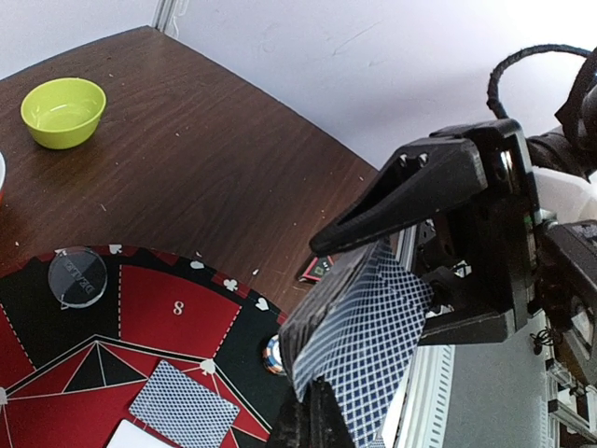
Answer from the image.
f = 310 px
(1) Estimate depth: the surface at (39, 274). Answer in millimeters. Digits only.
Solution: 224
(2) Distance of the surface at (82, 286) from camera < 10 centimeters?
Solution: no
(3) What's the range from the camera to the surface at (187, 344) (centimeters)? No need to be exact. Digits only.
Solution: 27
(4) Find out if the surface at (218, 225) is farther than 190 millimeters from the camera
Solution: yes
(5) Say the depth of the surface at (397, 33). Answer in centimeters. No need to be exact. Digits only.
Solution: 49
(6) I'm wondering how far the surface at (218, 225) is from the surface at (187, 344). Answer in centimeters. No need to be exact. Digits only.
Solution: 15
